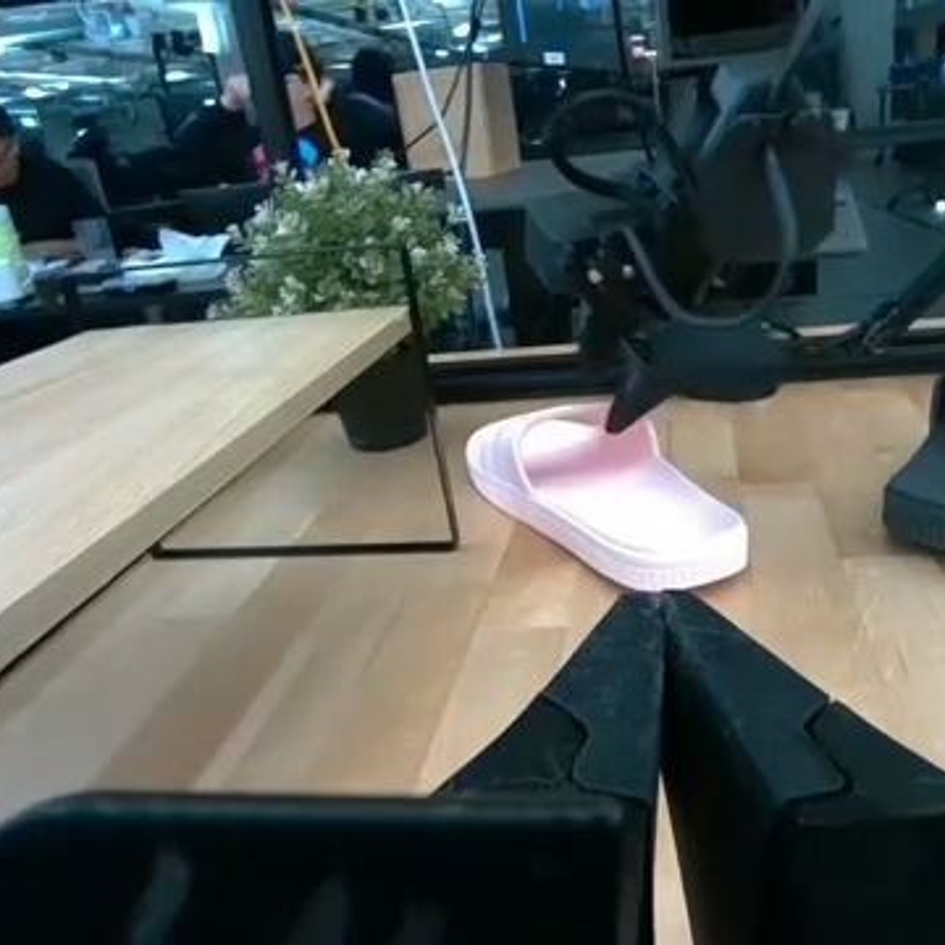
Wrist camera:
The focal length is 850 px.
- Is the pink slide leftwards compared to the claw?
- Yes
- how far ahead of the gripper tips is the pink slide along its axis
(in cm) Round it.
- 40 centimetres
